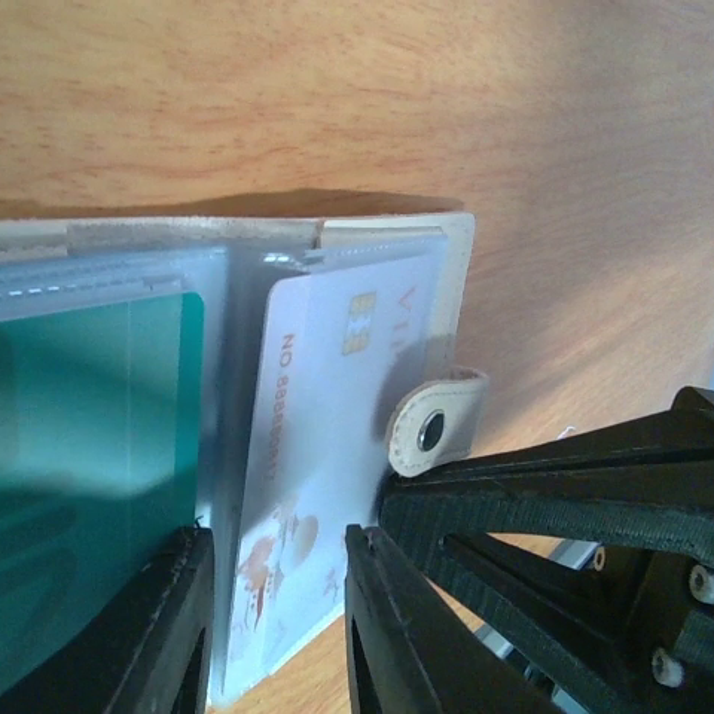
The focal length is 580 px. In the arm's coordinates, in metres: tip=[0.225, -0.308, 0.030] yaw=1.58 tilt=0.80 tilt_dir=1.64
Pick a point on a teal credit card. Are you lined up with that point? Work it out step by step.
Teal credit card: pixel (2, 467)
Where the gripper would land, going straight down: (242, 531)
Error right in the picture ≈ -0.036 m
Error up in the picture ≈ 0.030 m
Picture right, in the arm's axes = (cos(yaw), sin(yaw)) = (cos(1.58), sin(1.58)) = (-0.009, 1.000)
Picture up, in the arm's axes = (-sin(yaw), cos(yaw)) = (-1.000, -0.009)
Move = error right * picture right + error up * picture up = -0.036 * (-0.009, 1.000) + 0.030 * (-1.000, -0.009) = (-0.030, -0.036) m
New position = tip + move = (0.225, -0.308) + (-0.030, -0.036) = (0.195, -0.344) m
Length of the move = sqrt((-0.030)^2 + (-0.036)^2) = 0.047 m
Lined up (within 0.02 m)? 0.047 >= 0.02, so no
